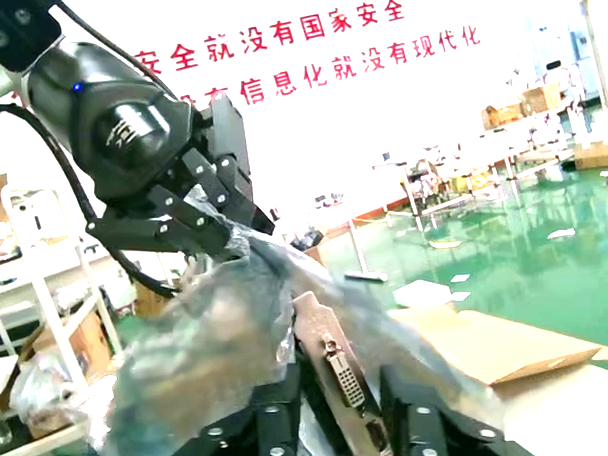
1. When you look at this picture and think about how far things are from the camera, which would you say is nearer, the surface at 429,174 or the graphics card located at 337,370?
The graphics card located at 337,370
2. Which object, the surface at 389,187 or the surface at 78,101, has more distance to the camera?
The surface at 389,187
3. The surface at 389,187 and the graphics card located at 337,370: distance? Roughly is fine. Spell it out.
Five hundred fourteen centimetres
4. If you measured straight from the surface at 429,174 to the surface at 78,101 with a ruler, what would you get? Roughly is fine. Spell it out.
Four hundred eighty-six centimetres
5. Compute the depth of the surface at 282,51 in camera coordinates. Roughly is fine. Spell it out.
Four hundred seventy-three centimetres
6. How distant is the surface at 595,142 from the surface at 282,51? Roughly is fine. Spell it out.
Three hundred twenty-three centimetres
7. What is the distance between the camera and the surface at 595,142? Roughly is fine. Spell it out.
Four hundred forty-four centimetres
